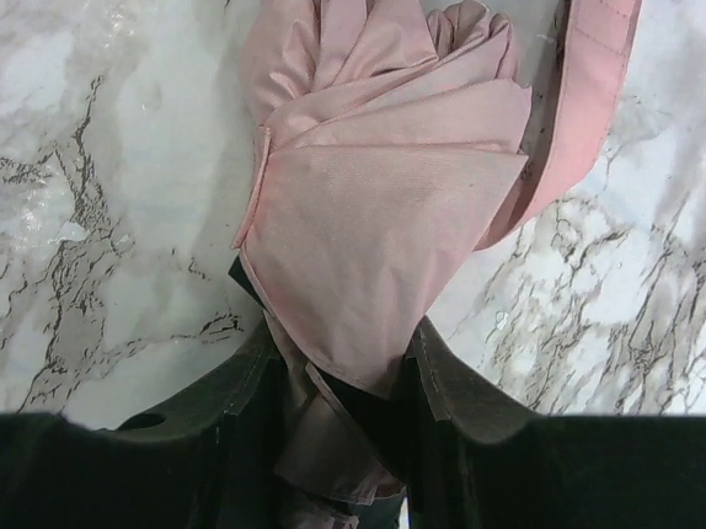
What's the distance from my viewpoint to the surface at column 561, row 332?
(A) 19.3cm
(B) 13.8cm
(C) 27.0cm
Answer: A
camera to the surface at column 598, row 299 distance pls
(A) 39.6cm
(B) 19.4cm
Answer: B
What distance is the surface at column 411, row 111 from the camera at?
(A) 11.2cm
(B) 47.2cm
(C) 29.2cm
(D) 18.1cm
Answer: A
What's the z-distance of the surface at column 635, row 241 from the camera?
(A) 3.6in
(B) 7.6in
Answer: B
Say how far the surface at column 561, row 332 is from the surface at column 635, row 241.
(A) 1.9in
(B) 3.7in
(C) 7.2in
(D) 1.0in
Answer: A
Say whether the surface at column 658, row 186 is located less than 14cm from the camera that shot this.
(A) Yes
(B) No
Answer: B
